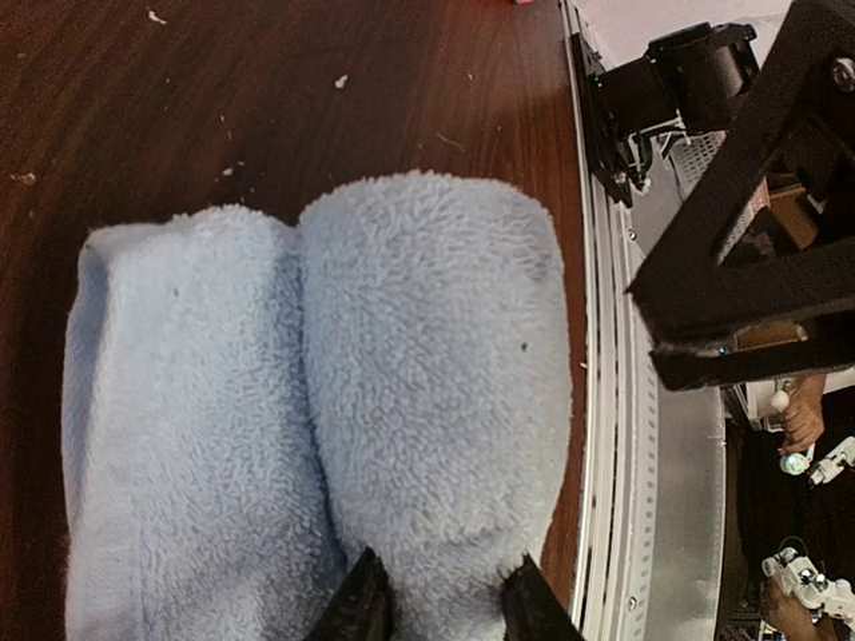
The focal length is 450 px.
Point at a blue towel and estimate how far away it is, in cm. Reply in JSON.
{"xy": [437, 353], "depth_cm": 7.8}
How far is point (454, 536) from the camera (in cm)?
7.5
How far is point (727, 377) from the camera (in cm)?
12.3
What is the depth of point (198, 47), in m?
0.099
